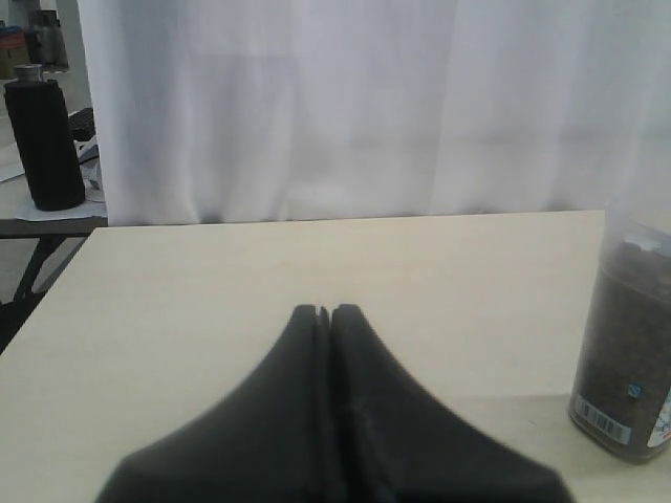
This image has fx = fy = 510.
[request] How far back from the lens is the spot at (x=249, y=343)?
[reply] Estimated at 0.461 m.
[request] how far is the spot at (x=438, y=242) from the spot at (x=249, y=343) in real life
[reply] Best guess: 0.287 m.
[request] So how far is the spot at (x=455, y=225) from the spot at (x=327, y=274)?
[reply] About 0.210 m apart.
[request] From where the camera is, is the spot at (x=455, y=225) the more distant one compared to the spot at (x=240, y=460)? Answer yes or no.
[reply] Yes.
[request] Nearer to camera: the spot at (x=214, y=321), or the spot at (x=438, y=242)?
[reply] The spot at (x=214, y=321) is nearer.
